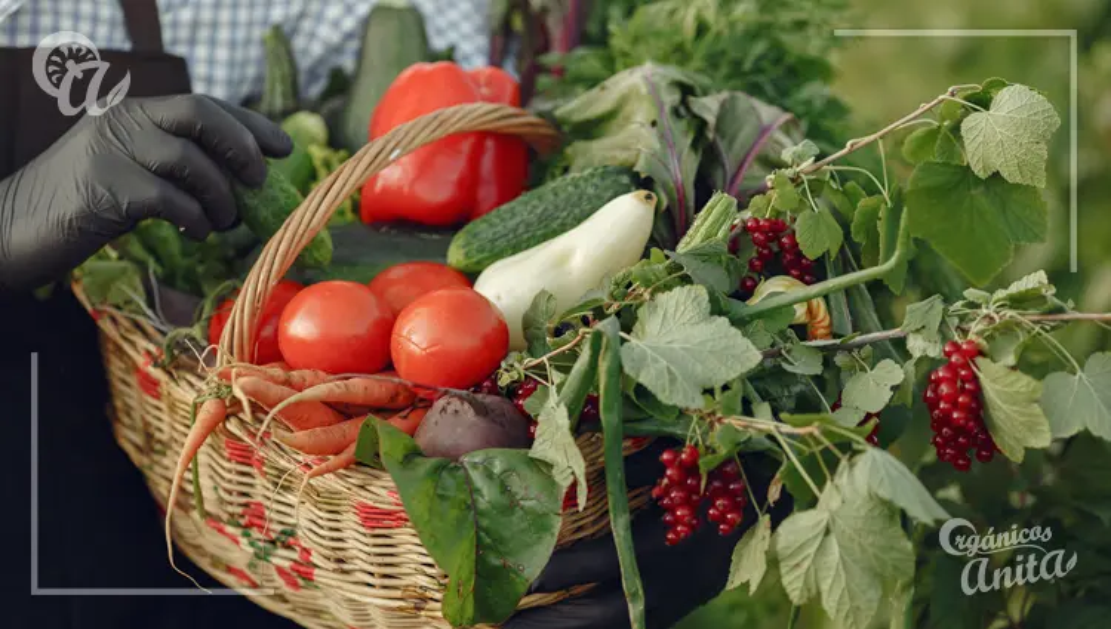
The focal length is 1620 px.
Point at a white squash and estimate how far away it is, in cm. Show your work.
Position in the image: (571, 261)
Opposite edges: (496, 305), (655, 209)
Apparent span = √((655 - 496)² + (305 - 209)²) = 186 px
Actual span ≈ 12.0 cm
Depth = focal length · actual span / apparent span = 1620 · 12.0 / 186 = 104.5 cm
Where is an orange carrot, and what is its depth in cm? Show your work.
Position in the image: (188, 453)
Opposite edges: (171, 564), (212, 400)
Apparent span = √((212 - 171)² + (564 - 400)²) = 169 px
Actual span ≈ 9.9 cm
Depth = focal length · actual span / apparent span = 1620 · 9.9 / 169 = 94.9 cm
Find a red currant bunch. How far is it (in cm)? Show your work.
Position in the image: (959, 409)
Opposite edges: (953, 341), (963, 471)
Apparent span = √((963 - 953)² + (471 - 341)²) = 130 px
Actual span ≈ 6.9 cm
Depth = focal length · actual span / apparent span = 1620 · 6.9 / 130 = 86.0 cm
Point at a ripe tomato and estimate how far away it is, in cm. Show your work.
Position in the image: (337, 329)
Opposite edges: (279, 327), (390, 329)
Apparent span = √((390 - 279)² + (329 - 327)²) = 111 px
Actual span ≈ 6.8 cm
Depth = focal length · actual span / apparent span = 1620 · 6.8 / 111 = 99.2 cm
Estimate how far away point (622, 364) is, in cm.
84.4
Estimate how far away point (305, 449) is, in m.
0.93
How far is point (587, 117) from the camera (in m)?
1.21
